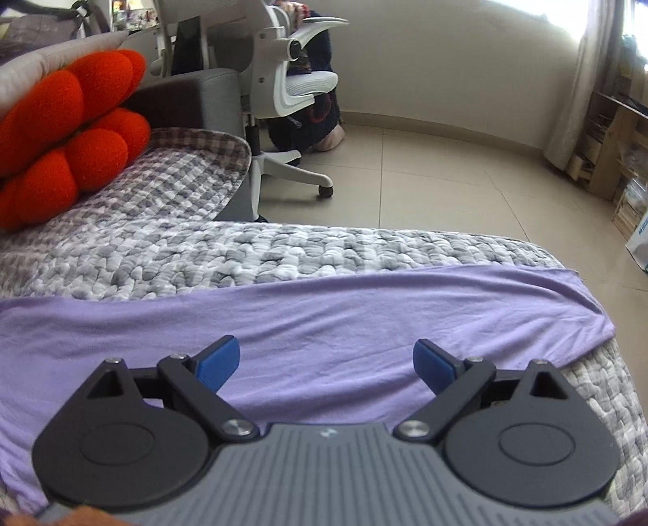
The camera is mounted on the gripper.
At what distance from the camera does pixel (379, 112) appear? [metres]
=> 1.788 m
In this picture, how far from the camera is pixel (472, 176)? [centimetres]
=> 135.2 cm
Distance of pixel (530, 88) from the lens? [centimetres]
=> 138.3 cm
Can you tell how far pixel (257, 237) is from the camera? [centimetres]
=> 27.7 cm
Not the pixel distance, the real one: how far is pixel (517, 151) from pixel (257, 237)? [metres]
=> 2.152 m
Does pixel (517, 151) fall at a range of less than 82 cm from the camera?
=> nope
